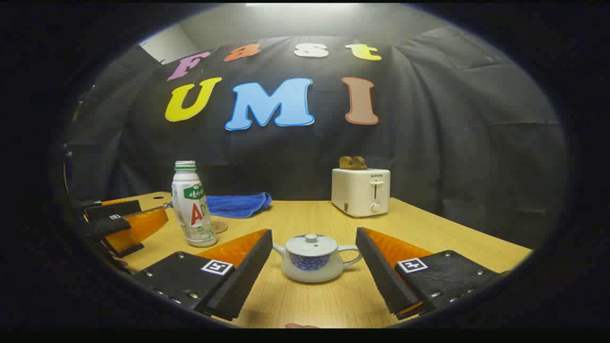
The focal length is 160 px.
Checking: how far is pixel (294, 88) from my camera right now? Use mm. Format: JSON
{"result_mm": 566}
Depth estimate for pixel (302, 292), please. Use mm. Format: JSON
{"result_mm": 137}
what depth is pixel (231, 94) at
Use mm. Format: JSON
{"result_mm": 578}
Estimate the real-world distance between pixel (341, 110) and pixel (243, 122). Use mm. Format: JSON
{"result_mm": 393}
